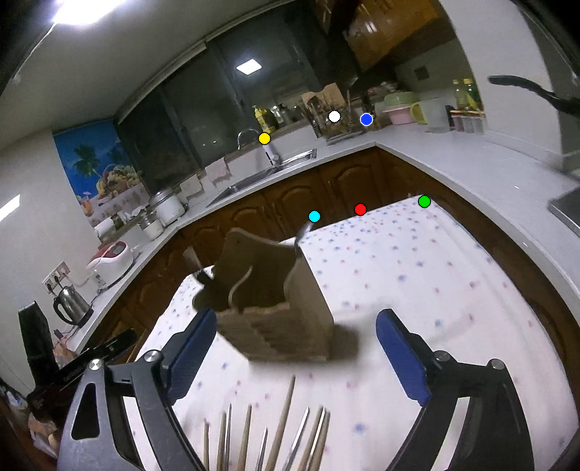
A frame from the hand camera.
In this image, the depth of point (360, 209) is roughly 1.279 m.
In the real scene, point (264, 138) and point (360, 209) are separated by 0.920 m, point to point.
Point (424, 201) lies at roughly 0.461 m from the camera.
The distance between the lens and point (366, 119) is 1.340 m.
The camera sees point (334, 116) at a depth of 1.284 m.
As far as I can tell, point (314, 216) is 1.336 m from the camera.
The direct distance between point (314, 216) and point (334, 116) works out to 0.705 m.
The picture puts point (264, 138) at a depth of 1.562 m.
